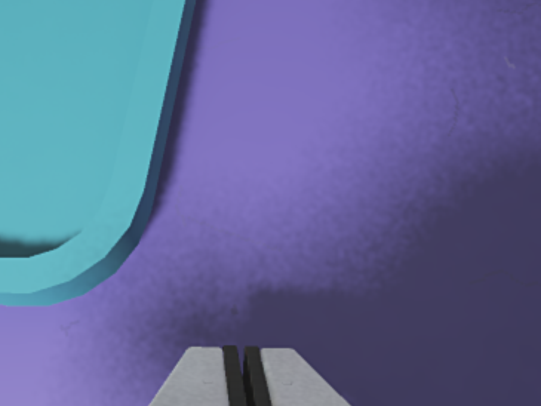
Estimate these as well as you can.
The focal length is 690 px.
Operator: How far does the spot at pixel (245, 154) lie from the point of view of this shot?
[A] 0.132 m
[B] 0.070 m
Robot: [A] 0.132 m
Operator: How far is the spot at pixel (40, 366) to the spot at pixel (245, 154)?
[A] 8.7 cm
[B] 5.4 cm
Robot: [B] 5.4 cm
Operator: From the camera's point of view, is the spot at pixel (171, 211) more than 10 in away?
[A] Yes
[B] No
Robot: [B] No
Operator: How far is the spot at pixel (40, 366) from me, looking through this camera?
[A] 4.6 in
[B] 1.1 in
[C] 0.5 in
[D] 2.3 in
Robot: [A] 4.6 in
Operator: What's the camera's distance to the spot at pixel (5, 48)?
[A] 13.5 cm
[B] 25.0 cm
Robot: [A] 13.5 cm
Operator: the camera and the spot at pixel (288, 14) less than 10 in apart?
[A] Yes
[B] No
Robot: [A] Yes
